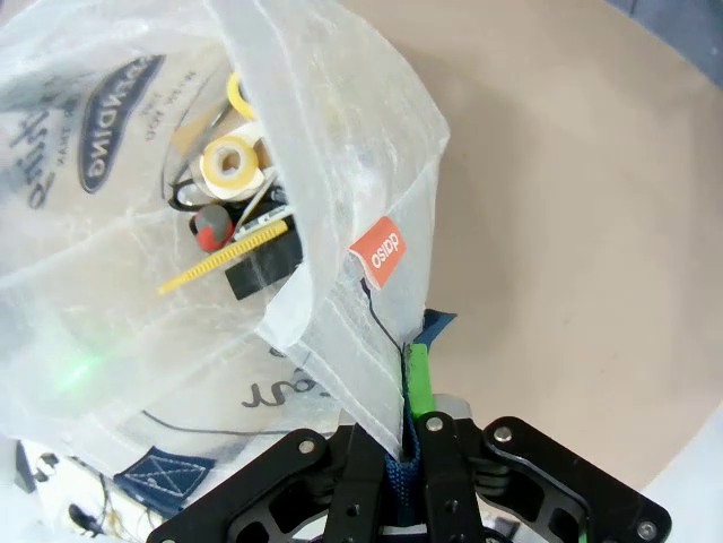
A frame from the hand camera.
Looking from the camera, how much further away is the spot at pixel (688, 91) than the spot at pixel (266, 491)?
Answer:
17.3 centimetres.
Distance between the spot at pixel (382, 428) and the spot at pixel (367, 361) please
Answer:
1.8 centimetres.
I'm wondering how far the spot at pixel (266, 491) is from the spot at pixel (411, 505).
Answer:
3.4 centimetres.
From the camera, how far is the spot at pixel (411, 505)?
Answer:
8.7 centimetres.
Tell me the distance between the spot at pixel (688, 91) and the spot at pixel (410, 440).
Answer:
38.9 centimetres.
